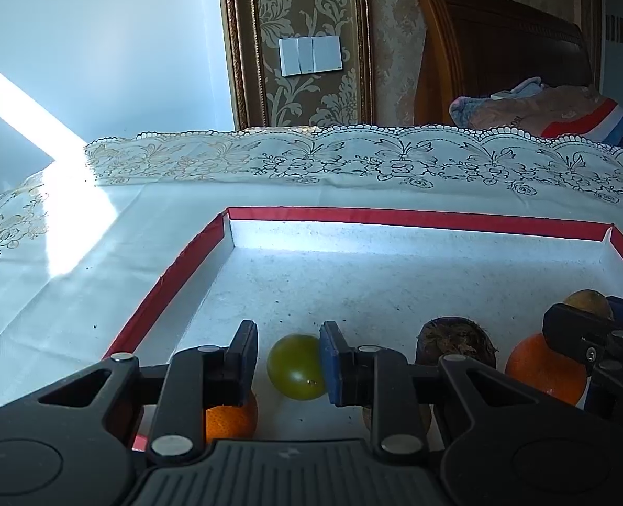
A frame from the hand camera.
Distance of the green fruit at pixel (295,367) relative to the rough dark fruit at pixel (457,341)? A rough figure will do. -> 8 centimeters.
does the spot at (382,450) sit further than 3 centimeters away from the lens
True or false? -> True.
Which has the lower depth value, the spot at (565,149) or the rough dark fruit at pixel (457,341)? -> The rough dark fruit at pixel (457,341).
